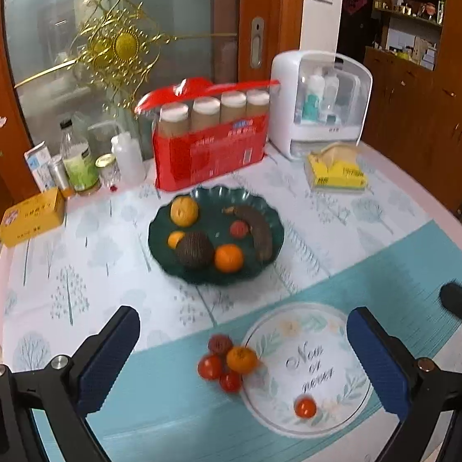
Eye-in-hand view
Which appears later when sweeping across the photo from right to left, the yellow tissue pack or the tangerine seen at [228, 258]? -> The tangerine
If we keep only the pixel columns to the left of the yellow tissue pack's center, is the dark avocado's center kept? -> Yes
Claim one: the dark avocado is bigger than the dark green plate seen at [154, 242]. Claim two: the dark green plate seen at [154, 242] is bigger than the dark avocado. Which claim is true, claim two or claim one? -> Claim two
